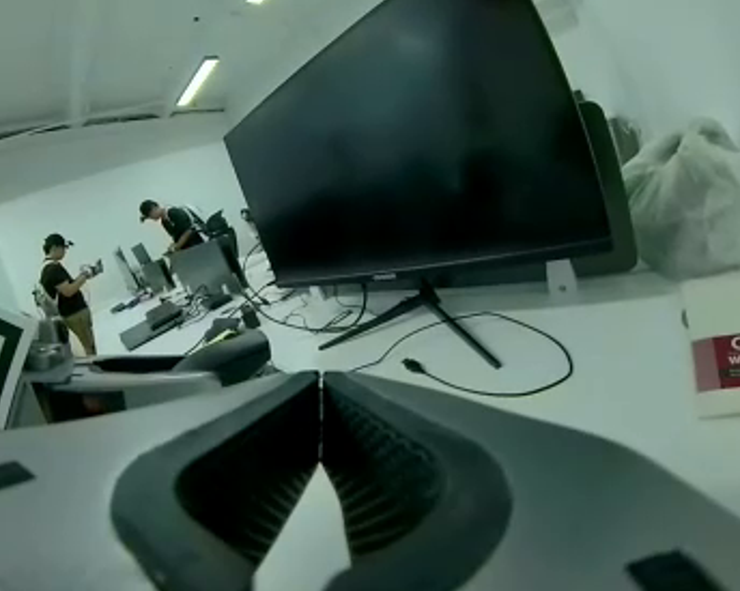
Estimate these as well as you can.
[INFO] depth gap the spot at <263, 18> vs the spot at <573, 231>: 258.2 centimetres
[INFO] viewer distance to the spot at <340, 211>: 49.3 centimetres
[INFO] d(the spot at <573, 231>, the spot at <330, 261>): 37.4 centimetres
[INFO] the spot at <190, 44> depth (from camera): 286.0 centimetres
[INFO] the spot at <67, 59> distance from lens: 202.8 centimetres
